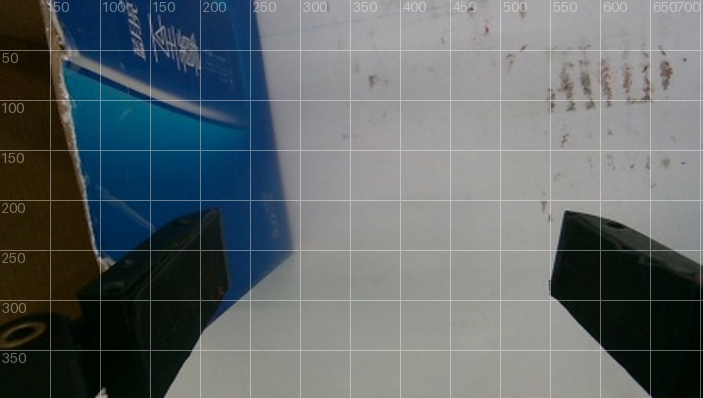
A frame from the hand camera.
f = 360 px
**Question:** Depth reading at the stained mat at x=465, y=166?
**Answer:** 248 mm

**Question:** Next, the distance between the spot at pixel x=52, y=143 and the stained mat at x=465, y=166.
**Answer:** 246 mm

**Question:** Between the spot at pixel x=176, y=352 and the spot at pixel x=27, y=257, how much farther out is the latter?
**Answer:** 103 mm

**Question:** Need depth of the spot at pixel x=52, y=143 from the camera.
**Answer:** 193 mm

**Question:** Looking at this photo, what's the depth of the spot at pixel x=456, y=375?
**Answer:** 273 mm

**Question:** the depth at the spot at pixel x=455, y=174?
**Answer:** 250 mm

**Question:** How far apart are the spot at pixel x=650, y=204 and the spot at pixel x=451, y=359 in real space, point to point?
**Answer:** 172 mm

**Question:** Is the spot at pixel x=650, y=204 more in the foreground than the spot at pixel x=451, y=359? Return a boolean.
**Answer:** true

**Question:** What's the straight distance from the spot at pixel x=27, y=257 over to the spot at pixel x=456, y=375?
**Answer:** 279 mm

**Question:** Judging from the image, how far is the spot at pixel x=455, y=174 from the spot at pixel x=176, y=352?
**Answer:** 212 mm

